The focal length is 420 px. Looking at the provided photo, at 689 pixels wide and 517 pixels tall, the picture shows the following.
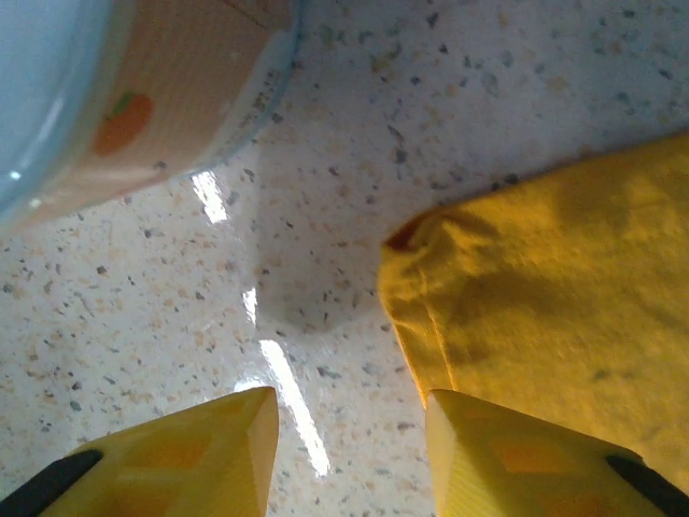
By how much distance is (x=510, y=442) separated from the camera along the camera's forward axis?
2.75 inches

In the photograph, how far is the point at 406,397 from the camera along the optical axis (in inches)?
4.37

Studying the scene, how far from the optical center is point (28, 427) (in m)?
0.127

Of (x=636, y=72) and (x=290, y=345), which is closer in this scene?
(x=636, y=72)

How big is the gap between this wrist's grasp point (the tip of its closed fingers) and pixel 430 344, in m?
0.026

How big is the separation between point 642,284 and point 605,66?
0.159 ft

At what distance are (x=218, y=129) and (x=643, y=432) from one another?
123 millimetres

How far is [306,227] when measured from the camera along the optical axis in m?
0.099

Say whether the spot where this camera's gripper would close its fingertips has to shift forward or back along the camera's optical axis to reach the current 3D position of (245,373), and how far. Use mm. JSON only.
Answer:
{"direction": "forward", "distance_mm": 20}

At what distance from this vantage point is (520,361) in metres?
0.103

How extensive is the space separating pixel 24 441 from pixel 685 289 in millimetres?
187

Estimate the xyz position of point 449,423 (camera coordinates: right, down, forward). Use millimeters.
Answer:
(19, 29, 74)

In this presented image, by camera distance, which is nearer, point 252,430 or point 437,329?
point 252,430

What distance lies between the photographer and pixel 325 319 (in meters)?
0.106

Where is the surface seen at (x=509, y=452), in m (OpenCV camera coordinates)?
(0.028, 0.033, 0.071)

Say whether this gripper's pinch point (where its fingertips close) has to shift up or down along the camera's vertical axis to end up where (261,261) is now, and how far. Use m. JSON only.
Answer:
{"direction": "up", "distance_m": 0.033}

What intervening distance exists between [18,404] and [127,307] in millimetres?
53

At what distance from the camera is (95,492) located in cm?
5.5

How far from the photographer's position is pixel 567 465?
62 millimetres

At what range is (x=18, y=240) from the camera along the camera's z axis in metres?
0.107

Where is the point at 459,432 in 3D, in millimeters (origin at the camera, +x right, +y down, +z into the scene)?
(19, 29, 70)

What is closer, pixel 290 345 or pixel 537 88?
pixel 537 88

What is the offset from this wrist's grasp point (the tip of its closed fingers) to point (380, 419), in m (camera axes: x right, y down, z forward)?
(0.009, 0.010, 0.021)

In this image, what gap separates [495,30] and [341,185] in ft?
0.143
